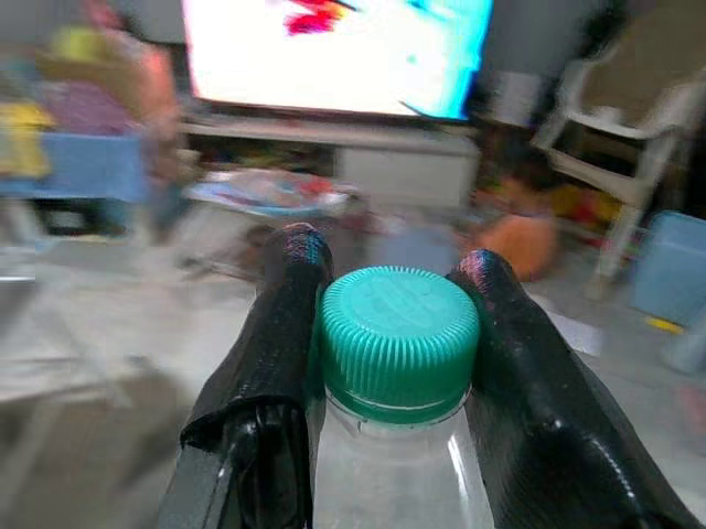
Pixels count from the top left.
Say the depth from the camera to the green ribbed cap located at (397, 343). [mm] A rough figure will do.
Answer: 67
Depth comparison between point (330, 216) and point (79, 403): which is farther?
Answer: point (330, 216)
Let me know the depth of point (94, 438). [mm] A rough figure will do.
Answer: 935
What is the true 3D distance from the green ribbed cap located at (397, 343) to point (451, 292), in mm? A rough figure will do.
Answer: 19
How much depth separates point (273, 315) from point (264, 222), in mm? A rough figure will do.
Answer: 1061
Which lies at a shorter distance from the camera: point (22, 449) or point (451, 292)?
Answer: point (451, 292)
